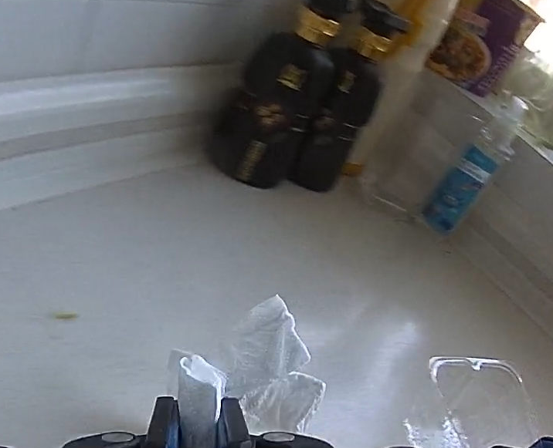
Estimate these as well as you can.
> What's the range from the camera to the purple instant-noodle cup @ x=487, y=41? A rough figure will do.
Around 43 cm.
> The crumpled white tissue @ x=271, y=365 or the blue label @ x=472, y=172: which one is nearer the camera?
The crumpled white tissue, by the look of it.
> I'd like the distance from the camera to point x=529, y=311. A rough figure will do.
Estimated at 43 cm.
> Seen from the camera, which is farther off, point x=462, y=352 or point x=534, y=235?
Point x=534, y=235, I'd say.
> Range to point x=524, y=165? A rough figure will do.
43 cm.
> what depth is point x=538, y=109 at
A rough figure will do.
About 45 cm from the camera.
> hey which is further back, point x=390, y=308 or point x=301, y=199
Point x=301, y=199 is deeper.
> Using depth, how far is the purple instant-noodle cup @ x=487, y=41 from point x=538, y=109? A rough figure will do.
My estimate is 7 cm.
